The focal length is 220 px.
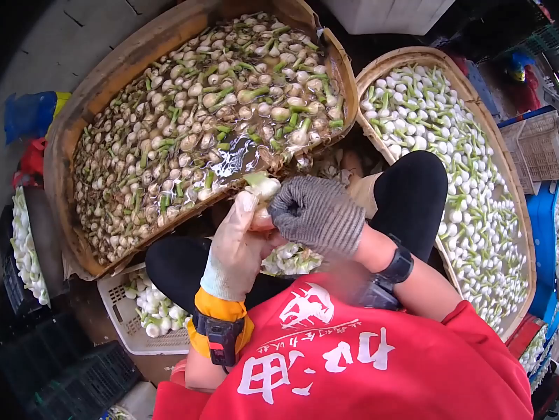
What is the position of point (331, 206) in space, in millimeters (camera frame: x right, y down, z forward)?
(53, -4, 218)

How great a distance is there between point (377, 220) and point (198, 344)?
410 millimetres

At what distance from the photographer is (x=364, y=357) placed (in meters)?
0.164

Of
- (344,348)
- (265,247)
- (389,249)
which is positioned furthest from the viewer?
(265,247)

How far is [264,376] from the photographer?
0.171m

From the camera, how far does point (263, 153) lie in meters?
0.583

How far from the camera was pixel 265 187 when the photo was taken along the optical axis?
0.257 m

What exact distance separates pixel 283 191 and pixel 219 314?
17.5cm

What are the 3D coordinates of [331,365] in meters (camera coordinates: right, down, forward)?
(0.051, 0.159, 0.176)

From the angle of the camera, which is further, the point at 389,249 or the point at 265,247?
the point at 265,247

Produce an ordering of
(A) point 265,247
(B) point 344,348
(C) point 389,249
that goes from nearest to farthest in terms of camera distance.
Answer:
(B) point 344,348
(C) point 389,249
(A) point 265,247

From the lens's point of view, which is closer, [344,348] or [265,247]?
[344,348]

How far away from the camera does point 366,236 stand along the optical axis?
240 millimetres

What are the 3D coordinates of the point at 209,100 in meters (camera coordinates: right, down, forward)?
(-0.221, -0.339, 0.580)

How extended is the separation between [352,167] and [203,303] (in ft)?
2.233

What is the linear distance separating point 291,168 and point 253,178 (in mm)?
260

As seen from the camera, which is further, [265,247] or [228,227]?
[265,247]

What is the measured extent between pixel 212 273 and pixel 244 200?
0.311 feet

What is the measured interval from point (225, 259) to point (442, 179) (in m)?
0.433

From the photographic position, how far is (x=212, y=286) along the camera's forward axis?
241 mm

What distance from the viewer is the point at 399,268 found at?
220mm

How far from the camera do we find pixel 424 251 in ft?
1.212

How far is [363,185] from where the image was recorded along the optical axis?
623 mm
